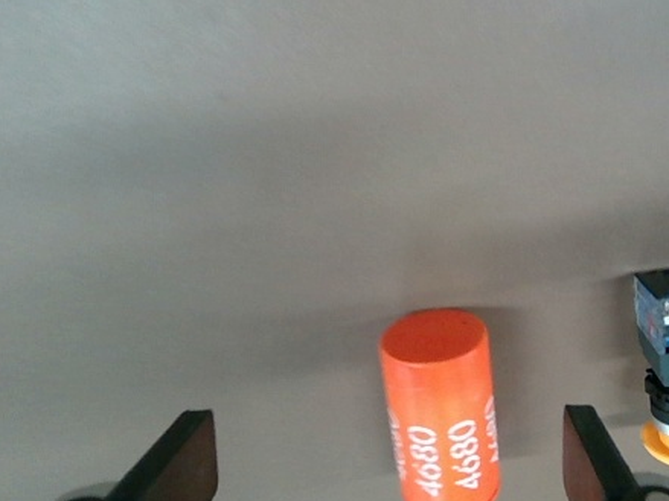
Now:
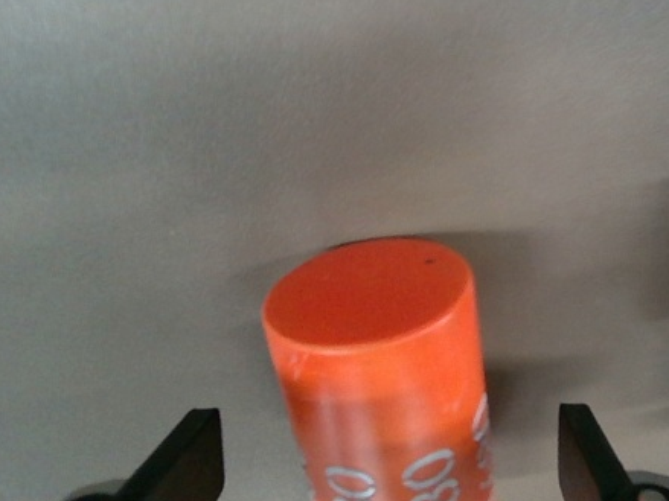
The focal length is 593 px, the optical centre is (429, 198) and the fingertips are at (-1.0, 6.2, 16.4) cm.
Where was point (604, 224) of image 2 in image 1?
[561, 306]
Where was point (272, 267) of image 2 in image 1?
[376, 322]
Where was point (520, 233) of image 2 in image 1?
[514, 309]
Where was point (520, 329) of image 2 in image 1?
[514, 363]
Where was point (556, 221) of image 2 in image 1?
[534, 303]
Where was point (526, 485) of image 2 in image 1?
[516, 463]
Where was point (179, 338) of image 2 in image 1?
[320, 361]
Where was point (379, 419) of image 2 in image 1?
[439, 401]
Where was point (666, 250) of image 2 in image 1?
[597, 321]
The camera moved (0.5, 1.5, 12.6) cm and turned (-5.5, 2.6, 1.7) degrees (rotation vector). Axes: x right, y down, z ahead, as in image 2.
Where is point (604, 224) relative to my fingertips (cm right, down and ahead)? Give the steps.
In image 1: (561, 306)
Lens distortion: small
With the camera's turn undone = (561, 306) rotated by (5.5, -2.6, -1.7) degrees = (534, 244)
Shift in x = 534 - 604 = -70 px
Pixels from centre = 534 - 429 = 105 px
Depth = (focal length * move right - pixels from centre * move ahead) / shift = (593 * 0.5 - 105 * 12.6) / (-70) = (296.5 - 1323) / (-70) = -1026.5 / (-70) = 14.7 cm
Right of the camera = (x - centre x) * depth / focal length = (604 - 429) * 14.7 / 593 = 4.3 cm
Down from the camera = (y - centre y) * depth / focal length = (224 - 198) * 14.7 / 593 = 0.6 cm
Offset = (right, down, depth) - fingertips = (4.3, 0.6, 14.7) - (-1.0, 6.2, 16.4) = (5.3, -5.6, -1.7) cm
Would the fingertips close on that exact spot? no
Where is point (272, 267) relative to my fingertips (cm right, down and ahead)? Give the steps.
In image 1: (376, 322)
Lens distortion: small
With the camera's turn undone = (376, 322) rotated by (5.5, -2.6, -1.7) degrees = (353, 266)
Shift in x = 353 - 272 = 81 px
Pixels from centre = 353 - 429 = -76 px
Depth = (focal length * move right - pixels from centre * move ahead) / shift = (593 * 0.5 - (-76) * 12.6) / 81 = (296.5 - (-957.6)) / 81 = 1254.1 / 81 = 15.5 cm
Right of the camera = (x - centre x) * depth / focal length = (272 - 429) * 15.5 / 593 = -4.1 cm
Down from the camera = (y - centre y) * depth / focal length = (267 - 198) * 15.5 / 593 = 1.8 cm
Offset = (right, down, depth) - fingertips = (-4.1, 1.8, 15.5) - (-1.0, 6.2, 16.4) = (-3.1, -4.4, -0.9) cm
Would the fingertips close on that exact spot? no
